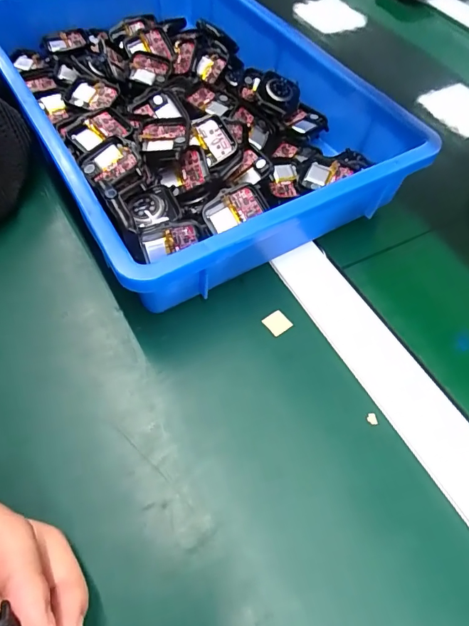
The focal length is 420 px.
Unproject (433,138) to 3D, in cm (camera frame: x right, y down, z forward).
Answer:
(13.9, -12.3, 30.1)

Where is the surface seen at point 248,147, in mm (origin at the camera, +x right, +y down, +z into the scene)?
(11, -133, 337)

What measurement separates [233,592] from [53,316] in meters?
0.197

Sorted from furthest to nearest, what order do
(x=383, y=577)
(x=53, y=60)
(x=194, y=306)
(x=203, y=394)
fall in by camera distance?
(x=53, y=60)
(x=194, y=306)
(x=203, y=394)
(x=383, y=577)

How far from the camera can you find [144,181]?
0.928 ft

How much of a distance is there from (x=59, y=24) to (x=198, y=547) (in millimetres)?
504

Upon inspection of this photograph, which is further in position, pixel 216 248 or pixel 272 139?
pixel 272 139

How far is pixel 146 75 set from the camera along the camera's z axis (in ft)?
1.254

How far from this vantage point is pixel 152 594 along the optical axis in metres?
0.209

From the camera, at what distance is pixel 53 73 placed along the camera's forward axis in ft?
1.234

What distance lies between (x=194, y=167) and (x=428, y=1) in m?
0.553

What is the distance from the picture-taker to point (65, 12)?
0.418 m

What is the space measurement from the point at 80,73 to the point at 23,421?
0.305 meters

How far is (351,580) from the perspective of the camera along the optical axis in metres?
0.214

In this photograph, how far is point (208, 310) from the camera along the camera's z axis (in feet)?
0.962

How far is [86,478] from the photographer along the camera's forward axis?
0.764 ft

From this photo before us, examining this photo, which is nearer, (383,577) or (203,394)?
(383,577)

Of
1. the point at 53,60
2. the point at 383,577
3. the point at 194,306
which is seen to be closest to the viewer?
the point at 383,577

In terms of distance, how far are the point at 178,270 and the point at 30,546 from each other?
14.4cm

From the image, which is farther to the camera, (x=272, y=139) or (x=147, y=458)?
(x=272, y=139)

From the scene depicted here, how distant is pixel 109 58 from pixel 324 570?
1.378 feet

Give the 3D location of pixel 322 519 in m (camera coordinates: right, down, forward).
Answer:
(0.046, 0.108, 0.227)

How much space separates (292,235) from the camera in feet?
0.973
